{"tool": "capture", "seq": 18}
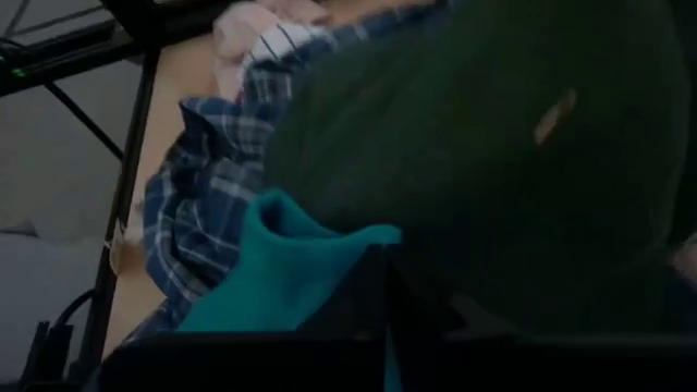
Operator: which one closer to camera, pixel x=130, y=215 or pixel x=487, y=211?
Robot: pixel x=487, y=211
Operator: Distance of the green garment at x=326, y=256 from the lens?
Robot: 4 inches
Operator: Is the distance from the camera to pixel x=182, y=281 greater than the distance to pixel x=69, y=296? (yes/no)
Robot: no
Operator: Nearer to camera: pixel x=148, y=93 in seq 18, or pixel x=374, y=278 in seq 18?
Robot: pixel x=374, y=278 in seq 18
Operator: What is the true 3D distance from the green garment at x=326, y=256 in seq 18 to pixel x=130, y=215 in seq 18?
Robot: 12 inches
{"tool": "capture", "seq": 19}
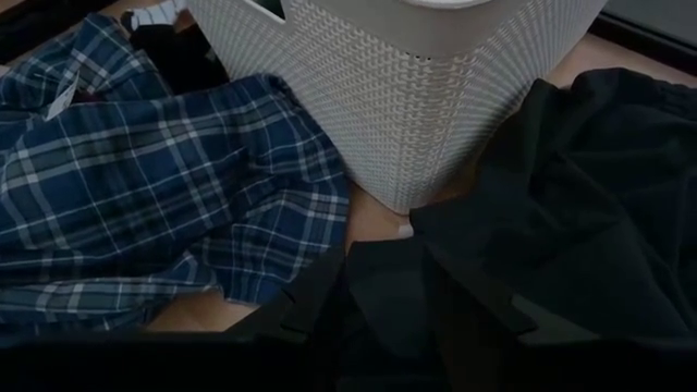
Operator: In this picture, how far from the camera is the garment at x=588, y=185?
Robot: 9 inches
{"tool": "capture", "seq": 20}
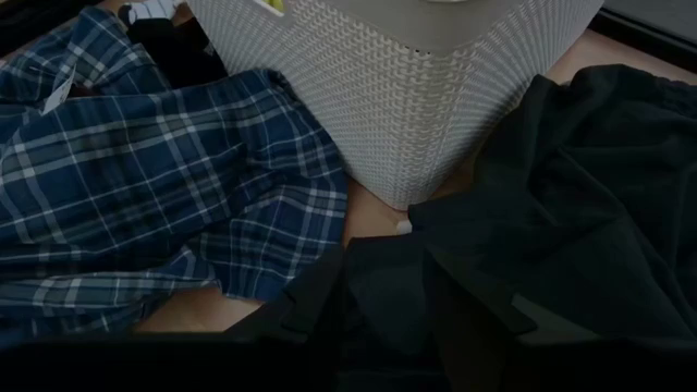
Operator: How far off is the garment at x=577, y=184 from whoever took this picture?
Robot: 9 inches
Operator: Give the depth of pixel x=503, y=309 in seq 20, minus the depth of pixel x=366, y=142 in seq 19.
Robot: -7 inches
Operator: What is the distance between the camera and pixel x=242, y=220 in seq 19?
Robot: 12 inches
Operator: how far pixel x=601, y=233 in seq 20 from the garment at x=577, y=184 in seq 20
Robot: 3 inches
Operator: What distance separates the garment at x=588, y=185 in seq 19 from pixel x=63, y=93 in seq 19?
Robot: 16 inches
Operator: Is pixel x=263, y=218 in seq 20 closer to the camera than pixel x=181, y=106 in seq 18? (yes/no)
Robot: no
